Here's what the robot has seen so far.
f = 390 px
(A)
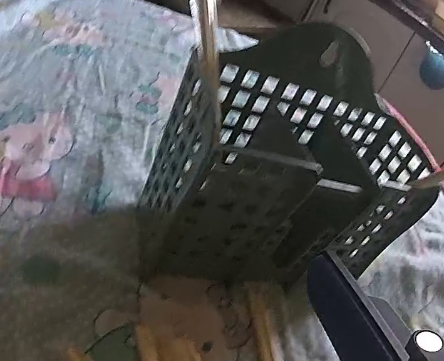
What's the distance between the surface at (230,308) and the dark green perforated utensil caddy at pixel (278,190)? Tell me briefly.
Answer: My estimate is 88 millimetres.
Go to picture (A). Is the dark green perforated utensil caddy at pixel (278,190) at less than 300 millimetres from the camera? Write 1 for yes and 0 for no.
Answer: 1
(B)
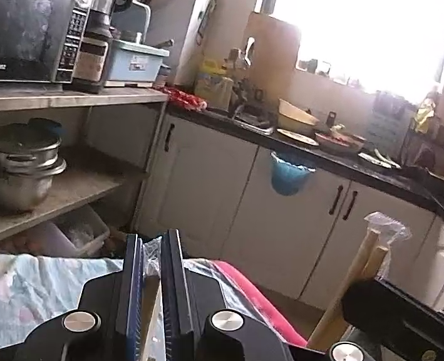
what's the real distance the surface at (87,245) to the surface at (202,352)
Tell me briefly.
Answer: About 1231 millimetres.
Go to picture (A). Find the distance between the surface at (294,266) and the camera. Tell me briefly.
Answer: 255 millimetres.
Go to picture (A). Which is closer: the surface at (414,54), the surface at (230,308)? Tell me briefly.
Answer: I'd say the surface at (230,308).
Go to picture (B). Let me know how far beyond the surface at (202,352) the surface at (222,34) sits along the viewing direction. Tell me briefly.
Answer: I'd say 1910 millimetres.
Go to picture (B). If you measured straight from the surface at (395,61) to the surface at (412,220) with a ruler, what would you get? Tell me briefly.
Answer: Estimated: 924 millimetres.
